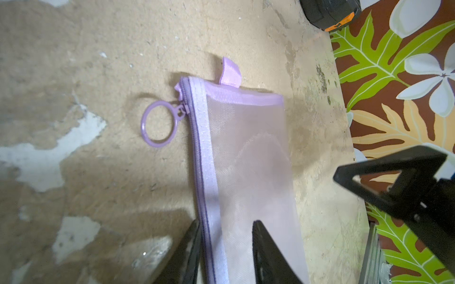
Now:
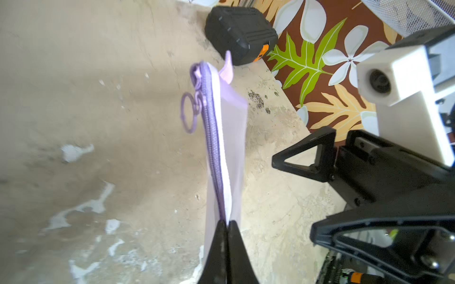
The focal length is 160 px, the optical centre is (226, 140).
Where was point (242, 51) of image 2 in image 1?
[337, 0]
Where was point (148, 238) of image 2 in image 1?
hidden
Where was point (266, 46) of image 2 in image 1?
[352, 15]
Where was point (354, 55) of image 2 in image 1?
[452, 71]
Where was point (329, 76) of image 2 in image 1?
[402, 86]
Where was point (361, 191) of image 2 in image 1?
moved
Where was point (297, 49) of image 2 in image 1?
[375, 39]
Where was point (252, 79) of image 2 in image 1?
[320, 52]
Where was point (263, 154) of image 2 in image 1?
[322, 155]
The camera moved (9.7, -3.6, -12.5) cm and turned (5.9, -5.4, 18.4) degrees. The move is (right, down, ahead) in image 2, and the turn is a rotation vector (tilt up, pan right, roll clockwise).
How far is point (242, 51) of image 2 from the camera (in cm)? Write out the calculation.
In image 1: (337, 0)
Lens distortion: small, but non-square pixels can throw off triangulation
Depth by eye: about 40.6 cm
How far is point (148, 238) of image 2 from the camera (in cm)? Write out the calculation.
In image 1: hidden, so can't triangulate
Depth by eye: about 20.3 cm
